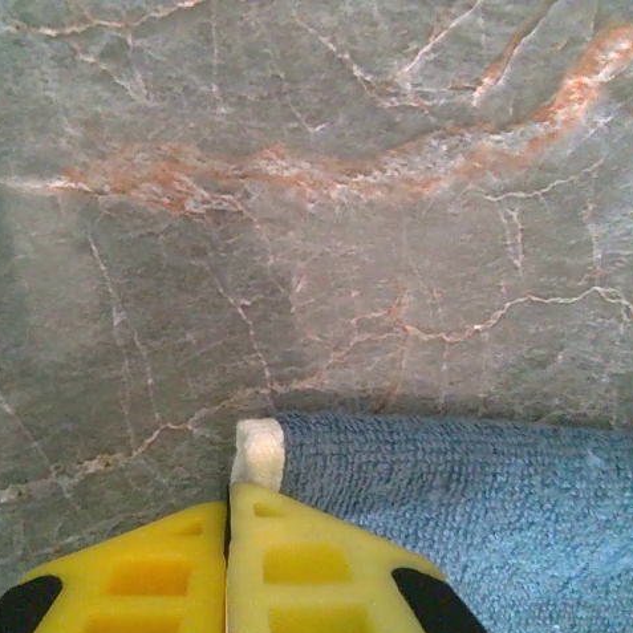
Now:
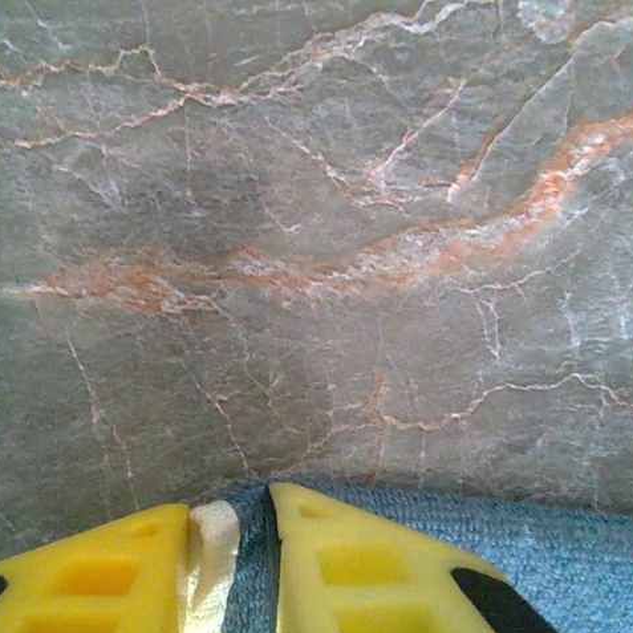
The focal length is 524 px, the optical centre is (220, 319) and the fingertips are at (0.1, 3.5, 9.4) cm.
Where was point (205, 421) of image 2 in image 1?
[227, 326]
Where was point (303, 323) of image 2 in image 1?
[327, 226]
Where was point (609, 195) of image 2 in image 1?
out of view
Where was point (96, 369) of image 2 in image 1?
[118, 269]
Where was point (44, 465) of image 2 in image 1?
[62, 370]
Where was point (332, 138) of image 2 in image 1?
[359, 36]
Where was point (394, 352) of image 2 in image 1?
[418, 259]
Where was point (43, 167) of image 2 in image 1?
[67, 57]
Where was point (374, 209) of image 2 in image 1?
[400, 110]
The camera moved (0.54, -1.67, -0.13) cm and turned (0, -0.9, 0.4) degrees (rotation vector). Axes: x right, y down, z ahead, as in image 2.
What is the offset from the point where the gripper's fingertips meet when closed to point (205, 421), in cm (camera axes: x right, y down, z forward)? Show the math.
Same point in image 1: (227, 326)
Lens distortion: small
Without the rotation = (227, 326) rotated by (0, 0.9, -0.4) degrees = (235, 326)
Parallax in y = 326 - 421 = -95 px
Pixels from centre = 326 - 319 = 7 px
Depth = (focal length * move down - pixels from centre * move ahead) / parallax = (524 * (-1.67) - 7 * (-0.13)) / (-95) = (-875.08 - (-0.91)) / (-95) = -874.17 / (-95) = 9.2 cm
Right of the camera = (x - centre x) * depth / focal length = (205 - 220) * 9.2 / 524 = -0.3 cm
Down from the camera = (y - centre y) * depth / focal length = (421 - 319) * 9.2 / 524 = 1.8 cm
From the fingertips = (right, down, depth) - fingertips = (-0.3, 1.8, 9.2) - (0.1, 3.5, 9.4) = (-0.4, -1.7, -0.2) cm
If I closed now, would that point be between the fingertips? maybe
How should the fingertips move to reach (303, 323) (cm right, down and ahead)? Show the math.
Same point in image 1: (327, 226)
Lens distortion: small
Without the rotation = (327, 226) rotated by (0, 0.9, -0.4) degrees = (335, 225)
Parallax in y = 225 - 323 = -98 px
Pixels from centre = 225 - 319 = -94 px
Depth = (focal length * move down - pixels from centre * move ahead) / parallax = (524 * (-1.67) - (-94) * (-0.13)) / (-98) = (-875.08 - 12.22) / (-98) = -887.3 / (-98) = 9.1 cm
Right of the camera = (x - centre x) * depth / focal length = (303 - 220) * 9.1 / 524 = 1.4 cm
Down from the camera = (y - centre y) * depth / focal length = (323 - 319) * 9.1 / 524 = 0.1 cm
From the fingertips = (right, down, depth) - fingertips = (1.4, 0.1, 9.1) - (0.1, 3.5, 9.4) = (1.3, -3.4, -0.3) cm
If I closed now, would that point be between the fingertips? no
